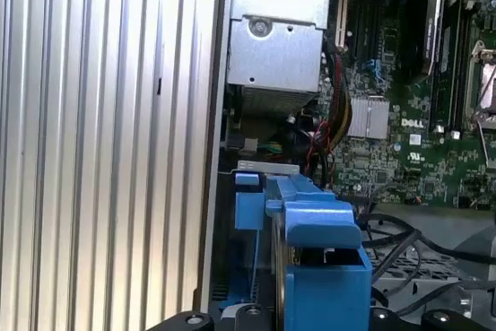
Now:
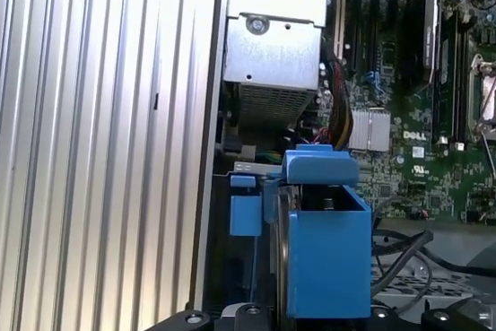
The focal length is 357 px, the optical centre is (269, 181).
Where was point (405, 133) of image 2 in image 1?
[404, 120]
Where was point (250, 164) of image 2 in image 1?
[253, 163]
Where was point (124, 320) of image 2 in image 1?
[134, 296]
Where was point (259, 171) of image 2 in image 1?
[262, 169]
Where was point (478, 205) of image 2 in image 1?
[470, 191]
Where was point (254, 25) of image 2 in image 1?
[257, 27]
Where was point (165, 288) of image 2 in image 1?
[171, 267]
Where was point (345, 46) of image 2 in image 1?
[347, 33]
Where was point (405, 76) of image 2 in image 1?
[406, 65]
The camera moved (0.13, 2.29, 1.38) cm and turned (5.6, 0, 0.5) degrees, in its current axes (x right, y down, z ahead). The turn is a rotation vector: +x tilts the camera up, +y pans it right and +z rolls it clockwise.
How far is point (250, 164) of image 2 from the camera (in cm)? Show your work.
In image 1: (253, 163)
Lens distortion: small
Without the rotation = (253, 163) rotated by (-5.6, 0, -0.5) degrees = (253, 198)
Shift in y = 198 - 164 = 34 px
Pixels from centre = 198 - 181 = 17 px
Depth = (focal length · move down - pixels from centre · move ahead) / shift = (357 · 2.29 - 17 · 1.38) / 34 = (817.53 - 23.46) / 34 = 794.07 / 34 = 23.4 cm
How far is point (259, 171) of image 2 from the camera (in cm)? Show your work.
In image 1: (262, 169)
Lens distortion: small
Without the rotation = (262, 169) rotated by (-5.6, 0, -0.5) degrees = (262, 204)
Shift in y = 204 - 171 = 33 px
Pixels from centre = 204 - 181 = 23 px
Depth = (focal length · move down - pixels from centre · move ahead) / shift = (357 · 2.29 - 23 · 1.38) / 33 = (817.53 - 31.74) / 33 = 785.79 / 33 = 23.8 cm
